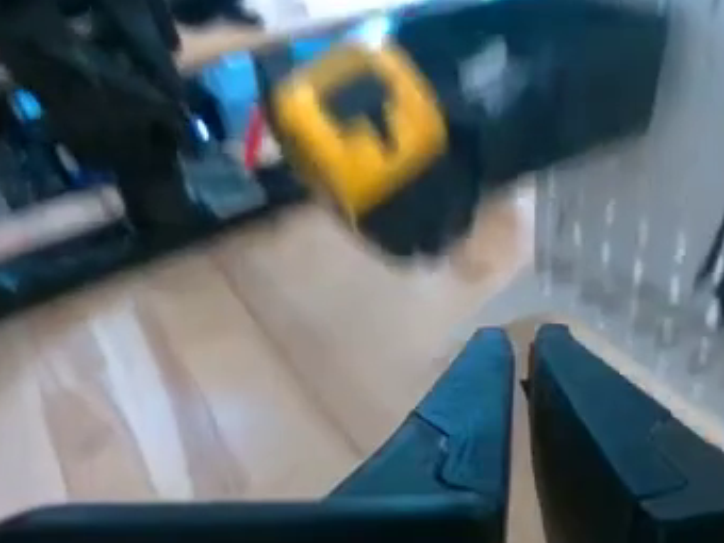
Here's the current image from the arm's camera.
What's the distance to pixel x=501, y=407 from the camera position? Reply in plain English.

It's about 0.076m away.

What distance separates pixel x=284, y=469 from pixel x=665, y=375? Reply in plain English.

Straight line: 0.216m.

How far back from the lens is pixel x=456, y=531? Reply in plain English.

Its depth is about 0.036m.

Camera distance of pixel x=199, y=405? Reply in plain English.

It's 0.459m away.

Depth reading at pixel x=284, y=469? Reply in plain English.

Depth: 0.401m.

